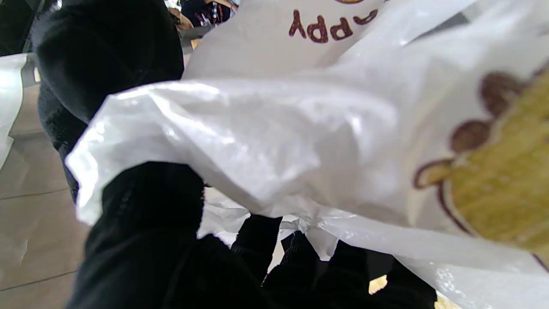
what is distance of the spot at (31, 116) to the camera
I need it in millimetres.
777 millimetres.
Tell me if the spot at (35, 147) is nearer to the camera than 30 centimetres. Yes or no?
No.
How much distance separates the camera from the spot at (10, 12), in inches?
95 inches.
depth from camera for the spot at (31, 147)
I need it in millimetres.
700 millimetres.
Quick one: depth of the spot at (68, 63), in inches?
4 inches.
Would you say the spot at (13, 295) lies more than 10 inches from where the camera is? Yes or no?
Yes.
